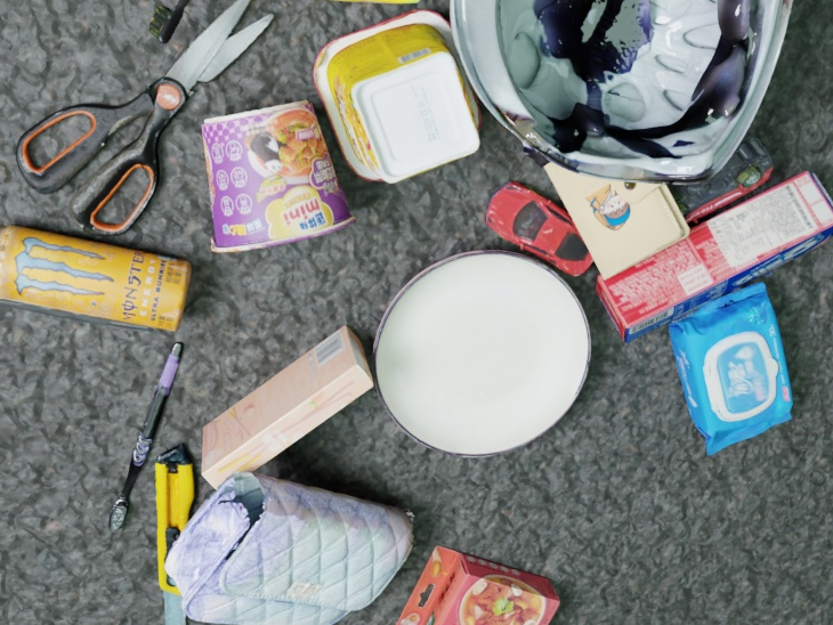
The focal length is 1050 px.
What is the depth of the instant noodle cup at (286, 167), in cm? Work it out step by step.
Edges: (211, 244), (353, 217)
Real span across the view: about 11.0 cm
Span in the image = sqrt((353 - 211)^2 + (244 - 217)^2) = 145 px
Depth = focal length * real span / span in the image = 1050 * 11.0 / 145 = 79.7 cm
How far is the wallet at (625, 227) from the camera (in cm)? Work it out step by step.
Edges: (550, 162), (611, 277)
Real span across the view: about 10.7 cm
Span in the image = sqrt((611 - 550)^2 + (277 - 162)^2) = 130 px
Depth = focal length * real span / span in the image = 1050 * 10.7 / 130 = 86.4 cm
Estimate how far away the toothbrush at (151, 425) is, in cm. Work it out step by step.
Edges: (181, 341), (112, 532)
Real span across the view: about 17.5 cm
Span in the image = sqrt((181 - 112)^2 + (532 - 341)^2) = 203 px
Depth = focal length * real span / span in the image = 1050 * 17.5 / 203 = 90.5 cm
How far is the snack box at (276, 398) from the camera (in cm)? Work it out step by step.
Edges: (200, 468), (364, 351)
Real span across the view: about 16.8 cm
Span in the image = sqrt((364 - 200)^2 + (468 - 351)^2) = 201 px
Depth = focal length * real span / span in the image = 1050 * 16.8 / 201 = 87.8 cm
